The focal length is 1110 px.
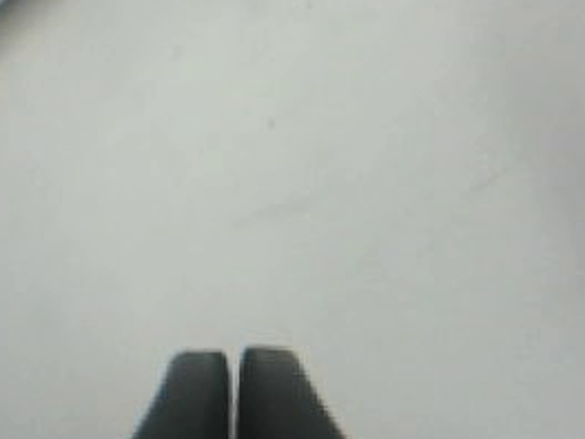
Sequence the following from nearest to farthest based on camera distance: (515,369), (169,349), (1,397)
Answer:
(515,369) < (169,349) < (1,397)

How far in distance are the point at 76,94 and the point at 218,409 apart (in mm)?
176

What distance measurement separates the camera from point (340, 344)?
0.21 m

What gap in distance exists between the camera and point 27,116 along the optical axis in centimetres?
27.6

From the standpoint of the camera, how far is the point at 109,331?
0.25 meters

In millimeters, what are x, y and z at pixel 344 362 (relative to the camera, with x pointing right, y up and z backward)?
(10, -27, -214)

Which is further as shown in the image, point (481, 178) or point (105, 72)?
point (105, 72)

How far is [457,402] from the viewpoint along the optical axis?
19.9 centimetres

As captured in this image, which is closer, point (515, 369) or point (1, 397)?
point (515, 369)

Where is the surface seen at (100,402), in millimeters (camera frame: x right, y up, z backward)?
(-44, -41, -252)

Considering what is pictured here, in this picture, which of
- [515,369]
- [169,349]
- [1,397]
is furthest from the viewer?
[1,397]

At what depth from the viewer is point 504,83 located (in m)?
0.20

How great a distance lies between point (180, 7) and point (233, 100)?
0.092 ft

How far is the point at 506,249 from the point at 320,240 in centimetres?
3.9

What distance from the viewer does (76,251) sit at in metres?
0.26

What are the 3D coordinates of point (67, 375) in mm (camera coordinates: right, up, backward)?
(-53, -37, -259)

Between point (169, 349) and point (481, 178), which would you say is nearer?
point (481, 178)

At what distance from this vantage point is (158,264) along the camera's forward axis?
0.24 m

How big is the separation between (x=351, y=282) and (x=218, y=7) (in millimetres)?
69

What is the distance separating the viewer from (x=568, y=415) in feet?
0.61

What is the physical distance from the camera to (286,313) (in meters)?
0.22

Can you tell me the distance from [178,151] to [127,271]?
0.099ft
